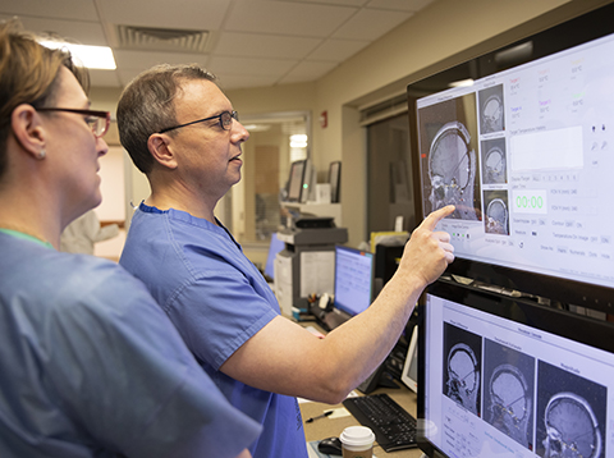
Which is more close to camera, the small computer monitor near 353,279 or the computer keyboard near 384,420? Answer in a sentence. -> Between the computer keyboard near 384,420 and the small computer monitor near 353,279, the nearer to the camera turns out to be the computer keyboard.
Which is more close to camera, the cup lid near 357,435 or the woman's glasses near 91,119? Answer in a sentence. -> Between the woman's glasses near 91,119 and the cup lid near 357,435, the nearer to the camera turns out to be the woman's glasses.
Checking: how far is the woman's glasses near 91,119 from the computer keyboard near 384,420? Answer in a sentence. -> The direct distance between the woman's glasses near 91,119 and the computer keyboard near 384,420 works out to 121.3 cm.
